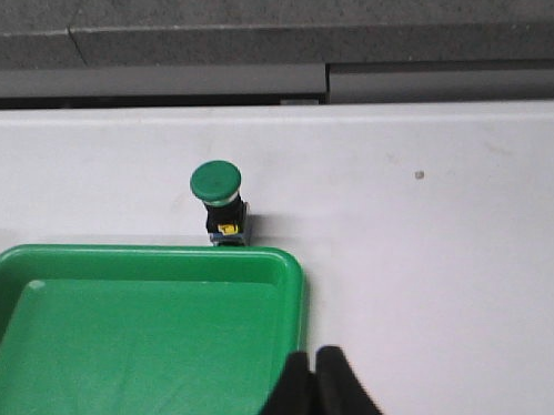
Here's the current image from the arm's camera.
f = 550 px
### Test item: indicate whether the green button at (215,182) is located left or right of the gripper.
left

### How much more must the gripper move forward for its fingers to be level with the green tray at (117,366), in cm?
roughly 25 centimeters

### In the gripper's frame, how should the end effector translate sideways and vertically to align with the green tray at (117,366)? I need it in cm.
left 15 centimeters and down 16 centimeters

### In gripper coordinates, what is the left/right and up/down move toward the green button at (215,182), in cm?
left 7 centimeters and down 3 centimeters

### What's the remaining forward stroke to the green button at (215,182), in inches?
roughly 12 inches

